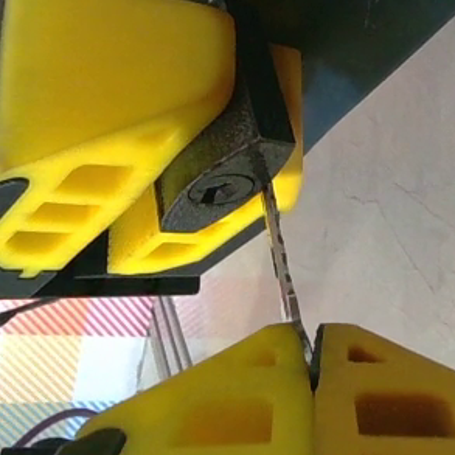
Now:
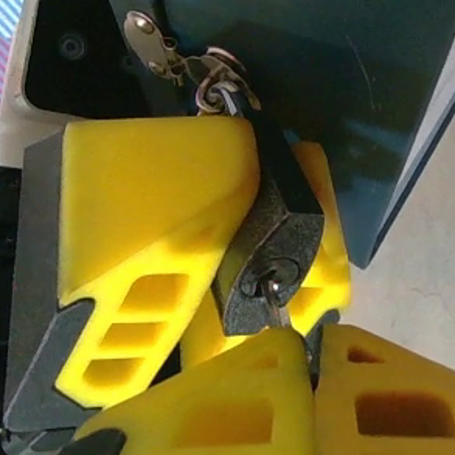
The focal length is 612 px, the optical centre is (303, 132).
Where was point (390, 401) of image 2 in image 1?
on the gripper
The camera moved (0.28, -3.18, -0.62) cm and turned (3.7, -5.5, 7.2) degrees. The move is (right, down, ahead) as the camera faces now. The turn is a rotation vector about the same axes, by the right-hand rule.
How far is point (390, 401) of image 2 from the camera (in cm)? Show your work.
In image 1: it moves with the camera, so can't triangulate
Depth ≈ 7.2 cm
